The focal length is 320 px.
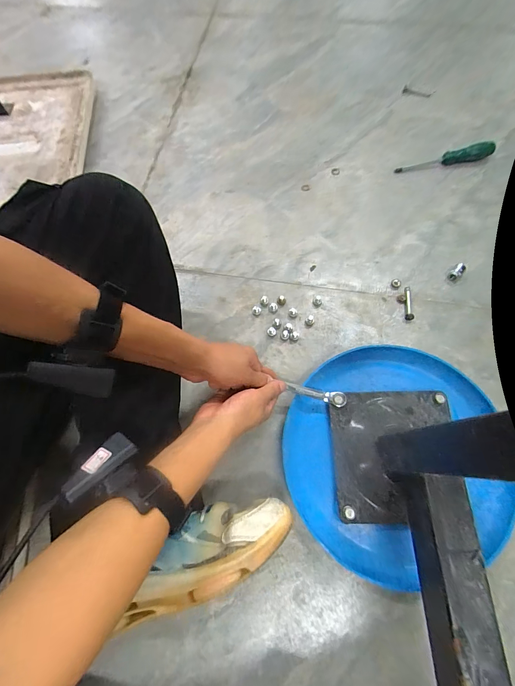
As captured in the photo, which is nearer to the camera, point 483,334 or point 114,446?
point 114,446

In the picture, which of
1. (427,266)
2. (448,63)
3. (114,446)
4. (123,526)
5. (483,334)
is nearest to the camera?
(123,526)

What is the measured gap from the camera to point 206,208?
1.988 feet

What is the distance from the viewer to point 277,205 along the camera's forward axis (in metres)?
0.604

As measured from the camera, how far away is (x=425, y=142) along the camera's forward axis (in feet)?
2.127

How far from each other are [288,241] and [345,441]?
355mm

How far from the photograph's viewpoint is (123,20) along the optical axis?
0.856 meters

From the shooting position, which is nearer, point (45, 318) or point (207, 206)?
point (45, 318)

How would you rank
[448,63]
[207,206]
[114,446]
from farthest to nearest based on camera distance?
[448,63] → [207,206] → [114,446]

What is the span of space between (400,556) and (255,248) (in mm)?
497

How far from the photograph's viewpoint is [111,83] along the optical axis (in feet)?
2.539

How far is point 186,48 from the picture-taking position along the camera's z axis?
83.9 cm

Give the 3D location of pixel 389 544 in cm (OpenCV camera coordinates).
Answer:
(16.3, 25.0, 39.7)

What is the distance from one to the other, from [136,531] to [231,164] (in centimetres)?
64.6

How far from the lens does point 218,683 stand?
35.6 cm

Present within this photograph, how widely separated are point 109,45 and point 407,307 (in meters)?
0.999

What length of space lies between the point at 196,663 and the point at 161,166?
2.634 feet

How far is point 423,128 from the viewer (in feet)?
2.201

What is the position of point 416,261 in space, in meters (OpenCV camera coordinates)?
(0.276, -0.141, 0.556)

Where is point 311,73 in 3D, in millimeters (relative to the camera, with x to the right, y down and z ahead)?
(126, -630, 748)

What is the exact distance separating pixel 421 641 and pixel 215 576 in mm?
260

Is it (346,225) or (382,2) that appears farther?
(382,2)

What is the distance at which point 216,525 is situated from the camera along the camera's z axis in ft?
1.146
